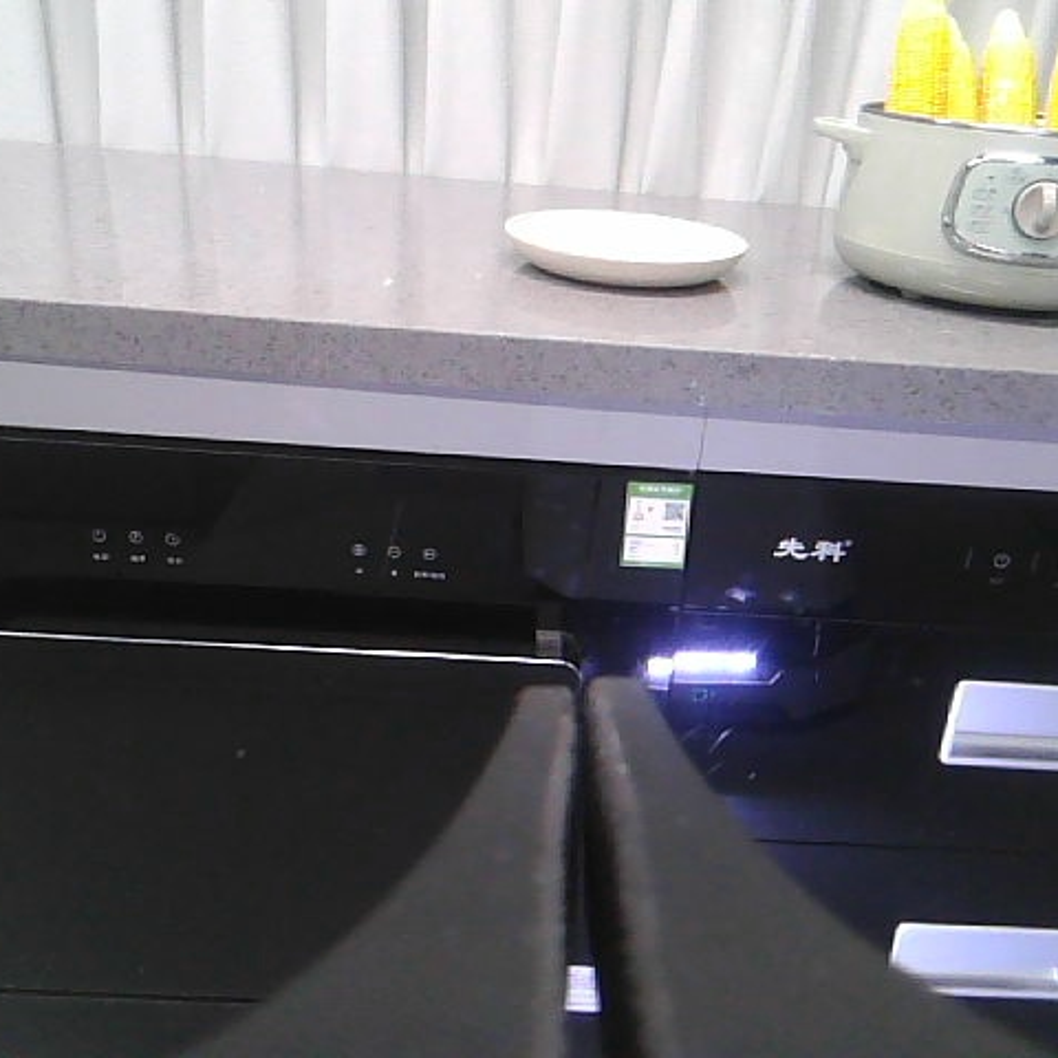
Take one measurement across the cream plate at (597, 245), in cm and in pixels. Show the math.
Physical size ≈ 17.3 cm
Edge pixels: (513, 239), (737, 257)
Apparent size = √((737 − 513)² + (257 − 239)²) = 225 px
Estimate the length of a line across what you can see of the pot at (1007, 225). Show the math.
Physical size ≈ 12.6 cm
Edge pixels: (1001, 307), (1015, 129)
Apparent size = √((1015 − 1001)² + (307 − 129)²) = 179 px
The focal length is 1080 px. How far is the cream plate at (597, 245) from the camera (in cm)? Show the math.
Distance from the camera = focal length × physical size ÷ apparent size = 1080 × 17.3 ÷ 225 = 83.0 cm
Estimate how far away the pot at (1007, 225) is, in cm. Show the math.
Distance from the camera = focal length × physical size ÷ apparent size = 1080 × 12.6 ÷ 179 = 76.0 cm
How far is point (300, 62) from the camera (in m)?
1.240
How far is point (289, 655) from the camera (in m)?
0.764
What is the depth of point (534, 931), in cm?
7.1
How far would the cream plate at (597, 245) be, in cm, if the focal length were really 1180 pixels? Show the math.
Distance from the camera = focal length × physical size ÷ apparent size = 1180 × 17.3 ÷ 225 = 90.7 cm
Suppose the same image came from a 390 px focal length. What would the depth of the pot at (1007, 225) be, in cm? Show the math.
Distance from the camera = focal length × physical size ÷ apparent size = 390 × 12.6 ÷ 179 = 27.5 cm
